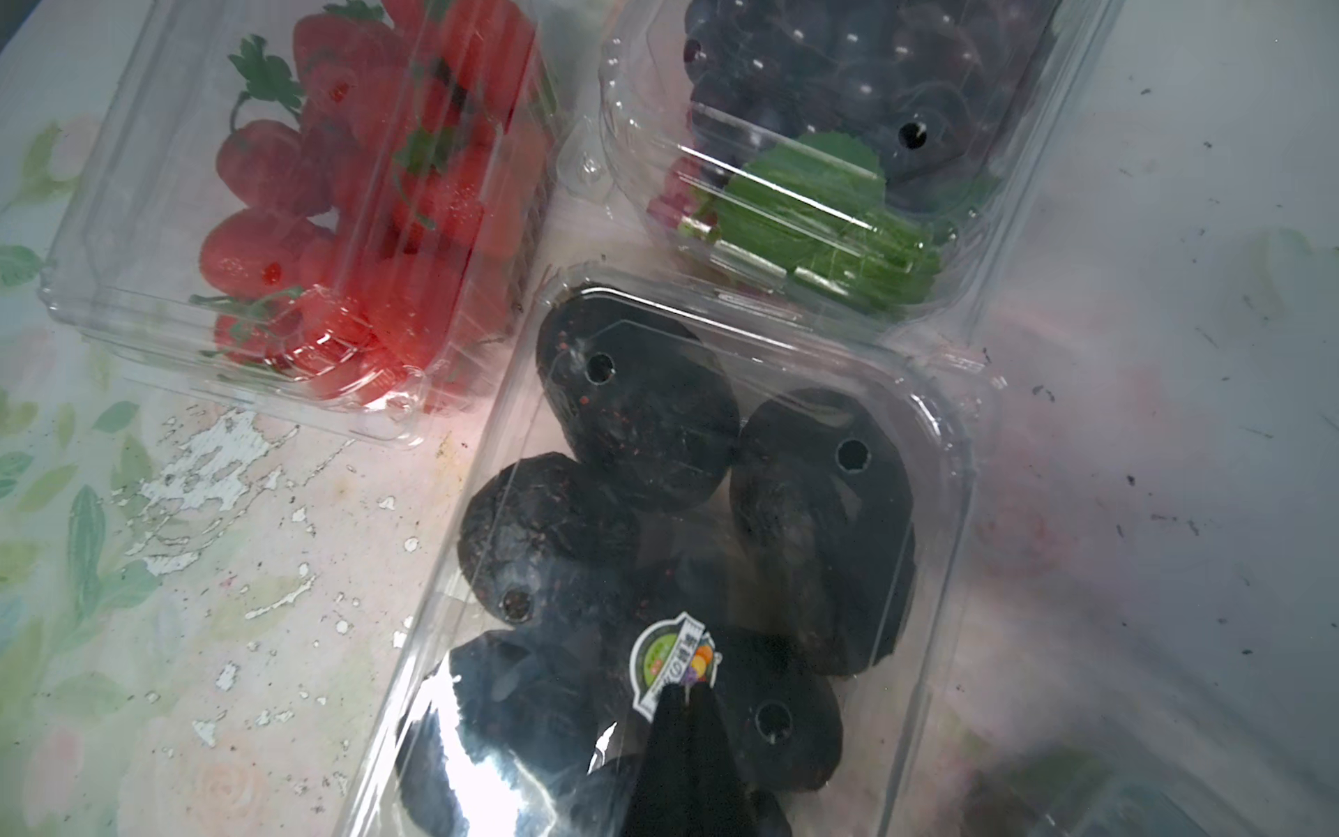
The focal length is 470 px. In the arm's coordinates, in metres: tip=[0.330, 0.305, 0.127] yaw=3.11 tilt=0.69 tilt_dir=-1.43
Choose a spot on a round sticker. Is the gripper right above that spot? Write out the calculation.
Round sticker: at (674, 655)
Where the gripper would land: (694, 664)
Error right in the image: about -0.005 m
Error up in the image: about 0.002 m
Image right, in the arm's axes = (cos(yaw), sin(yaw)) = (cos(3.11), sin(3.11)) = (-1.000, 0.032)
Image up, in the arm's axes = (-sin(yaw), cos(yaw)) = (-0.032, -1.000)
Move = error right * image right + error up * image up = -0.005 * (-1.000, 0.032) + 0.002 * (-0.032, -1.000) = (0.005, -0.002) m
New position = tip + move = (0.330, 0.305) + (0.005, -0.002) = (0.335, 0.303) m
Distance to move = sqrt(0.005^2 + (-0.002)^2) = 0.005 m
Lined up (within 0.02 m)? 0.005 < 0.02, so yes
